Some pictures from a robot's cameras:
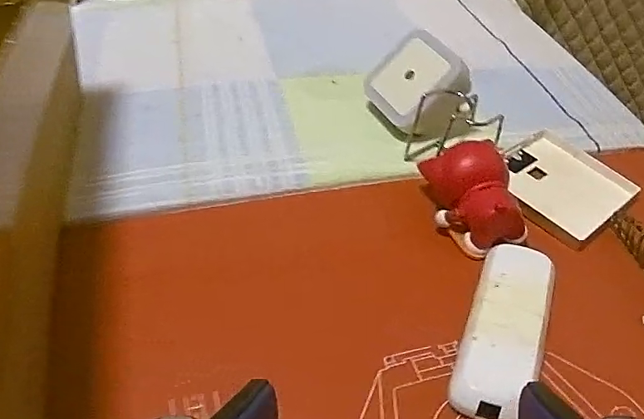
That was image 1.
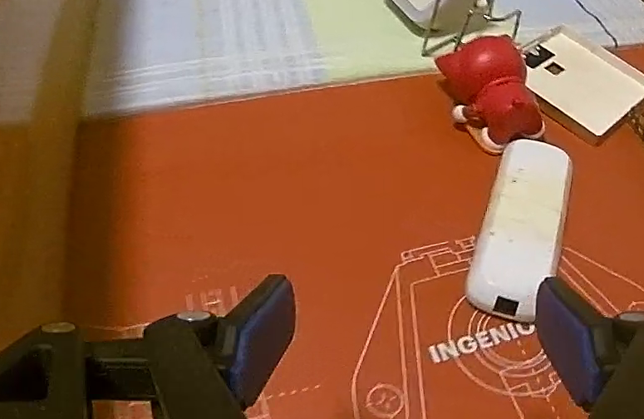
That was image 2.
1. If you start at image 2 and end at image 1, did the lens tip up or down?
up
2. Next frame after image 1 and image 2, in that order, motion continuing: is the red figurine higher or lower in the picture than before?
higher
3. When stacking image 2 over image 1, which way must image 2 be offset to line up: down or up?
down
